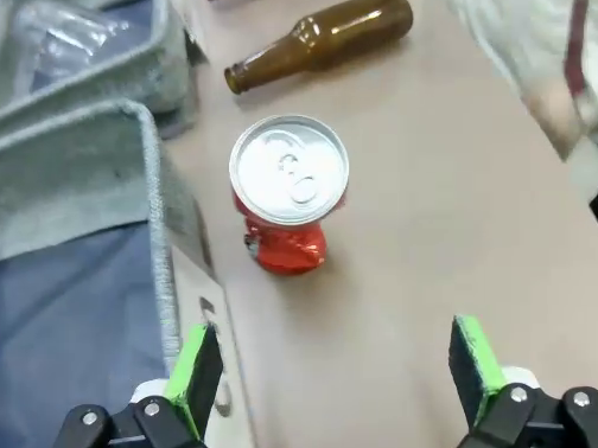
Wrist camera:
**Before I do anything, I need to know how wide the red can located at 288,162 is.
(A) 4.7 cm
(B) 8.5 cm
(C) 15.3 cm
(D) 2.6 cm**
A

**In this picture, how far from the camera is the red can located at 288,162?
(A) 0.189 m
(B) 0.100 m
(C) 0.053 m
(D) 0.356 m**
A

